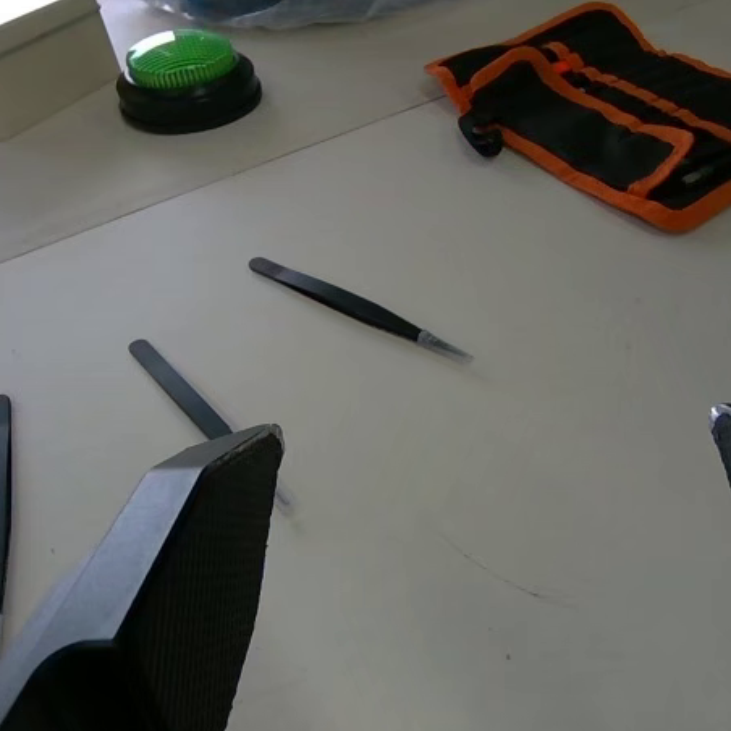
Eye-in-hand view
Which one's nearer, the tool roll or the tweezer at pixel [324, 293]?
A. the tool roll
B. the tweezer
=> B.
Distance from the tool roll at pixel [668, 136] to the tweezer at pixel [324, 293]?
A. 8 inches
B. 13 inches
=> A.
